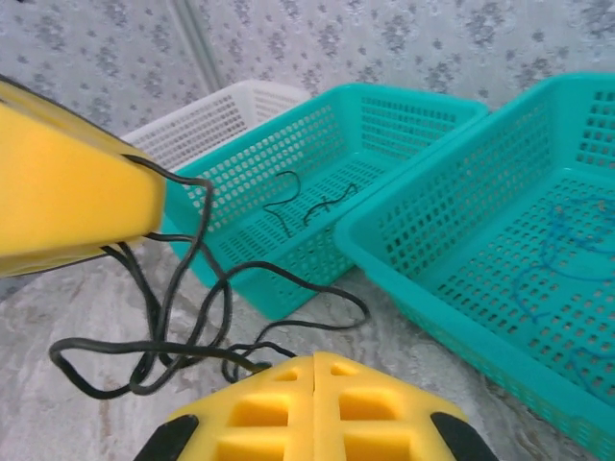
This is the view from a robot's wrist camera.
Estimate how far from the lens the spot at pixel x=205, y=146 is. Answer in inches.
29.5
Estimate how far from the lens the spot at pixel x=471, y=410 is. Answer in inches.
10.8
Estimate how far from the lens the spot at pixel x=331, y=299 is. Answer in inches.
15.4
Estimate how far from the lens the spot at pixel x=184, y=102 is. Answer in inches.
30.4
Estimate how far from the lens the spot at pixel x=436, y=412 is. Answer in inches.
2.5
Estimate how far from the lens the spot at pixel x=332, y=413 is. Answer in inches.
2.5
